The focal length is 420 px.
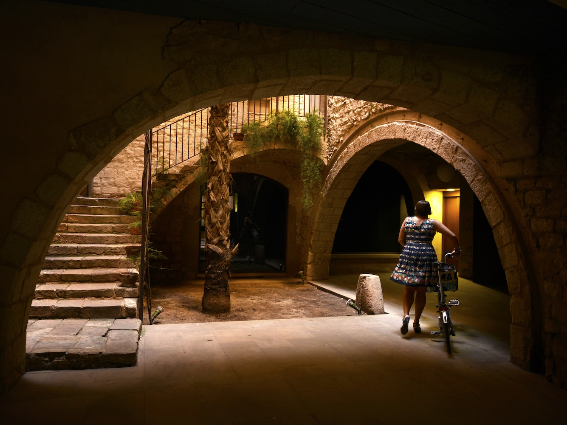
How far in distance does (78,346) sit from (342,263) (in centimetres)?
762

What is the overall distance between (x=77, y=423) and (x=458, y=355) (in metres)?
3.10

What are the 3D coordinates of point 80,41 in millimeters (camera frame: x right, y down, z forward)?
(-1216, -1020, 2495)

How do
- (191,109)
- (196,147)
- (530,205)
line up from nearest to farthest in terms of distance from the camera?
1. (191,109)
2. (530,205)
3. (196,147)

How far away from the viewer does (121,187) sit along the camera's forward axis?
7385 millimetres

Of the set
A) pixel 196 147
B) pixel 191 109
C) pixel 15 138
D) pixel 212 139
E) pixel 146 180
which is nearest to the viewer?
pixel 15 138

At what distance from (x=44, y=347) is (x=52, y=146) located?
1.64 metres

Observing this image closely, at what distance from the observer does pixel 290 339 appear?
13.6 ft

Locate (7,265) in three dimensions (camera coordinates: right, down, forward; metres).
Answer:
(-1.64, 0.32, 2.47)

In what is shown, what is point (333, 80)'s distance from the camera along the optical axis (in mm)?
2983

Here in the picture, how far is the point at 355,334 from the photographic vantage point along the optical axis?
4384 mm

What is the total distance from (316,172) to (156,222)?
3.43 meters

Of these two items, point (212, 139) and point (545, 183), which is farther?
point (212, 139)

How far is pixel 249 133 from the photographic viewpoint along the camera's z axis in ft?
26.1

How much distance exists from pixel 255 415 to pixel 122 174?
5822 mm

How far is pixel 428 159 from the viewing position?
9.92m

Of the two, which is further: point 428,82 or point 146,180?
point 146,180

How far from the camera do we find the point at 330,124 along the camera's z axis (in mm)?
8269

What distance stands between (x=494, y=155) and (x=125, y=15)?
3.06 metres

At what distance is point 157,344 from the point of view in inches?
151

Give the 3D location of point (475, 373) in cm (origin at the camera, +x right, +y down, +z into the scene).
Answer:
(153, 128, 341)

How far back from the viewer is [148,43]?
2577mm

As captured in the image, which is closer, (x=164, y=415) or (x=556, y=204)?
(x=164, y=415)
